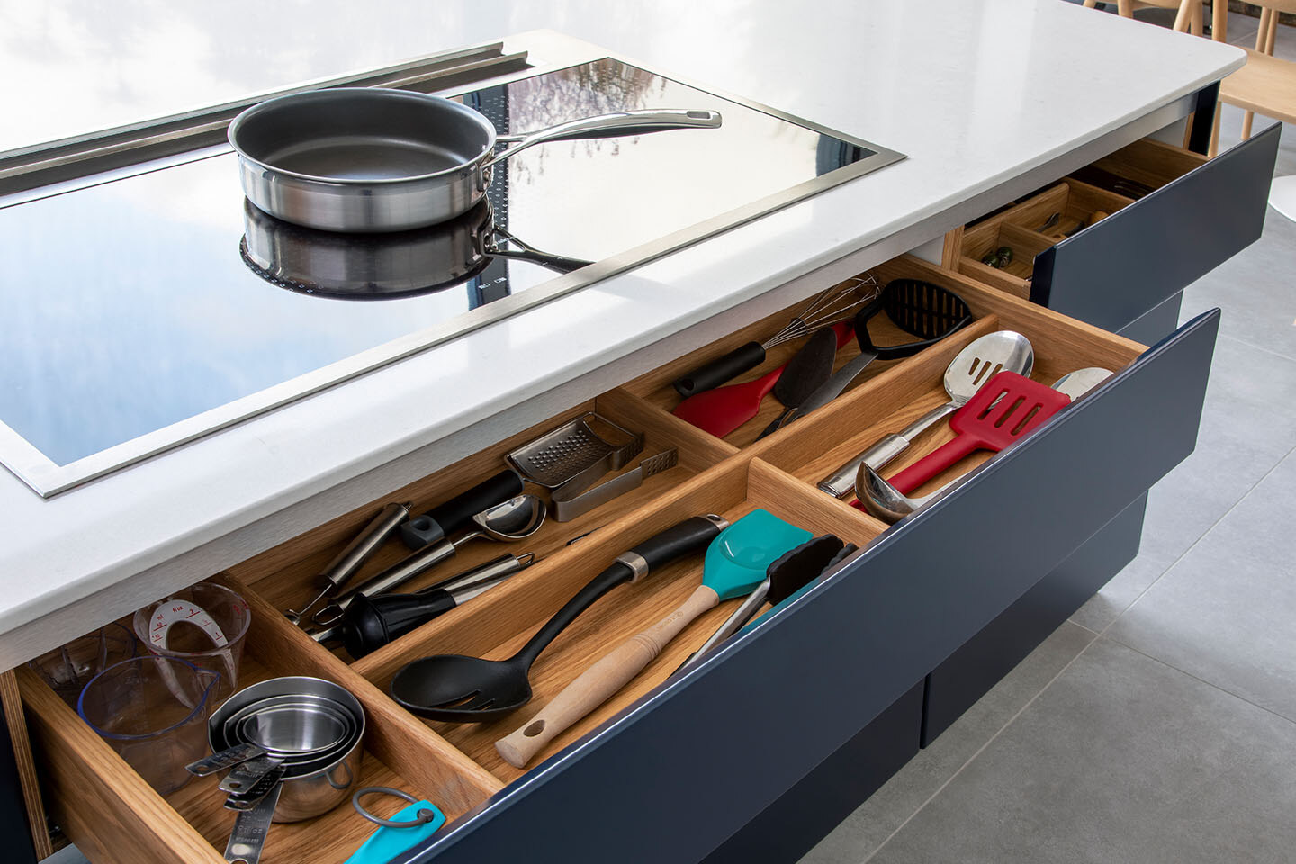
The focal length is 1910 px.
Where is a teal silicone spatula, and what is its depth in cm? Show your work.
Pixel: (641, 649)
Opposite edges: (506, 760), (786, 522)
Apparent size = √((786 − 506)² + (760 − 522)²) = 367 px
Real size ≈ 26.3 cm
Distance from the camera = focal length × real size / apparent size = 1910 × 26.3 / 367 = 136.9 cm
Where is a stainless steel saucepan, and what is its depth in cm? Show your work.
Pixel: (393, 153)
Opposite edges: (241, 168), (719, 122)
Apparent size = √((719 − 241)² + (168 − 122)²) = 480 px
Real size ≈ 35.6 cm
Distance from the camera = focal length × real size / apparent size = 1910 × 35.6 / 480 = 141.7 cm
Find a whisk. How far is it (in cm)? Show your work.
Pixel: (796, 328)
Opposite edges: (679, 392), (877, 282)
Apparent size = √((877 − 679)² + (392 − 282)²) = 227 px
Real size ≈ 20.6 cm
Distance from the camera = focal length × real size / apparent size = 1910 × 20.6 / 227 = 173.3 cm
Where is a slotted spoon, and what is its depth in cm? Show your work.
Pixel: (959, 392)
Opposite edges: (824, 491), (1021, 336)
Apparent size = √((1021 − 824)² + (491 − 336)²) = 251 px
Real size ≈ 21.2 cm
Distance from the camera = focal length × real size / apparent size = 1910 × 21.2 / 251 = 161.3 cm
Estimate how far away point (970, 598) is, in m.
1.382
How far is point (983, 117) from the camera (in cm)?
164.6
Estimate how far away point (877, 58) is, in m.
1.774
